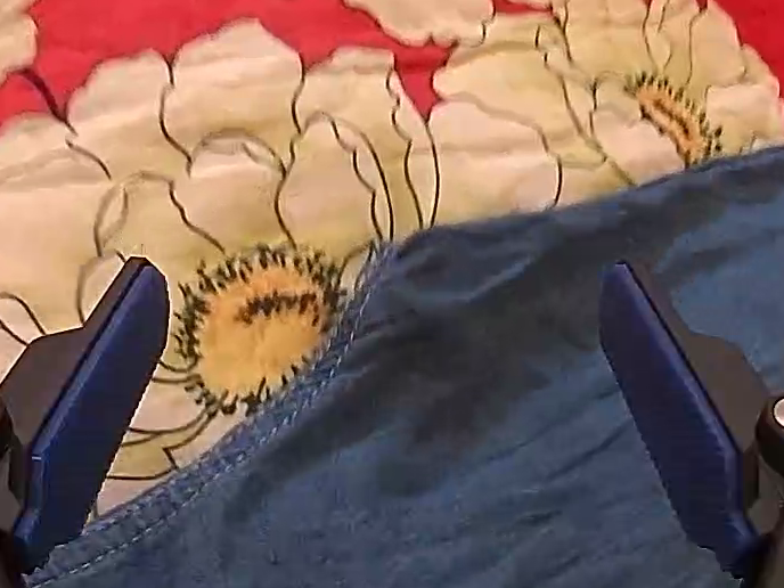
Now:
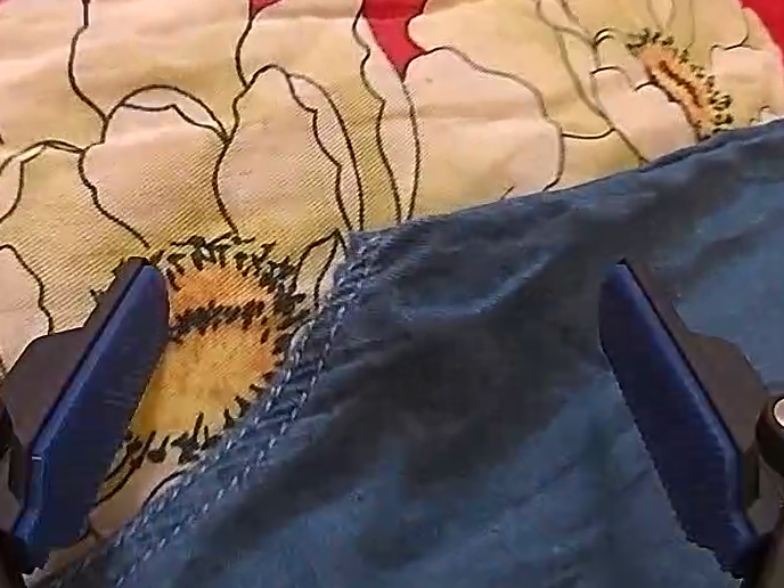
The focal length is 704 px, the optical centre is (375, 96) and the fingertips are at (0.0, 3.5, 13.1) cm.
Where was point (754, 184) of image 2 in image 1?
[737, 204]
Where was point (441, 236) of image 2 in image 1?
[446, 242]
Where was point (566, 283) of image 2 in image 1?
[550, 281]
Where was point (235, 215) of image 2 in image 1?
[292, 229]
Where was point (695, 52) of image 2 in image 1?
[690, 91]
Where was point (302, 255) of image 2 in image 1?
[345, 260]
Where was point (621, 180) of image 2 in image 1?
[610, 201]
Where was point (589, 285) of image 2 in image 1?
[581, 286]
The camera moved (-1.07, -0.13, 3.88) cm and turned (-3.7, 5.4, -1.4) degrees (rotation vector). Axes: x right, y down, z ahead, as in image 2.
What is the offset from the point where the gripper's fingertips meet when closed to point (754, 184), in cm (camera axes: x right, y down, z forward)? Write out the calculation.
Same point in image 1: (737, 204)
Lens distortion: large, but it has little effect on this depth
Without the rotation = (737, 204) rotated by (3.7, -5.4, 1.4) degrees = (652, 162)
Shift in x = 652 − 754 = -102 px
Pixels from centre = 652 − 375 = 277 px
Depth = (focal length × move right − pixels from centre × move ahead) / shift = (704 × (-1.07) − 277 × 3.88) / (-102) = (-753.28 − 1074.76) / (-102) = -1828.04 / (-102) = 17.9 cm
Right of the camera ≈ 10.9 cm
Down from the camera ≈ 2.5 cm
Offset = (right, down, depth) − fingertips = (10.9, 2.5, 17.9) − (0.0, 3.5, 13.1) = (10.9, -1.0, 4.8) cm
Is that point where the fingertips would close? no
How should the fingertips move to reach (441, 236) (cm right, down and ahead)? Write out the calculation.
Same point in image 1: (446, 242)
Lens distortion: small
Without the rotation = (446, 242) rotated by (3.7, -5.4, 1.4) degrees = (376, 195)
Shift in x = 376 − 441 = -65 px
Pixels from centre = 376 − 375 = 1 px
Depth = (focal length × move right − pixels from centre × move ahead) / shift = (704 × (-1.07) − 1 × 3.88) / (-65) = (-753.28 − 3.88) / (-65) = -757.16 / (-65) = 11.6 cm
Right of the camera = (x − centre x) × depth / focal length = (441 − 375) × 11.6 / 704 = 1.1 cm
Down from the camera = (y − centre y) × depth / focal length = (236 − 96) × 11.6 / 704 = 2.3 cm
Offset = (right, down, depth) − fingertips = (1.1, 2.3, 11.6) − (0.0, 3.5, 13.1) = (1.1, -1.2, -1.5) cm
Is that point where the fingertips would close? maybe
